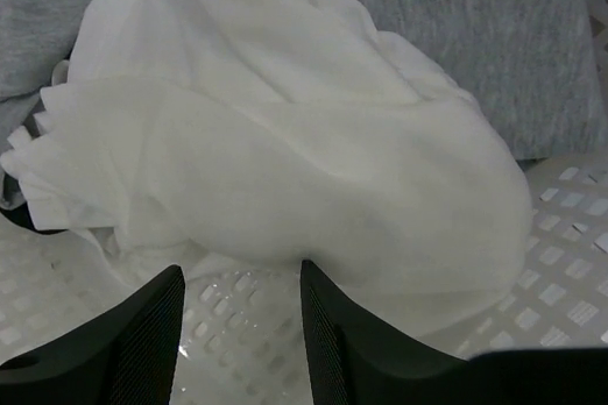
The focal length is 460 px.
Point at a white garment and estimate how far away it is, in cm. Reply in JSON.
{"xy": [237, 116], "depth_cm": 13.9}
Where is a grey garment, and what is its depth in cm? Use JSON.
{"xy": [490, 1], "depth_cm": 12.3}
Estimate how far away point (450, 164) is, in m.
0.12
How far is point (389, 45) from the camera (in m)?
0.13
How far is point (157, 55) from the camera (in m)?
0.15
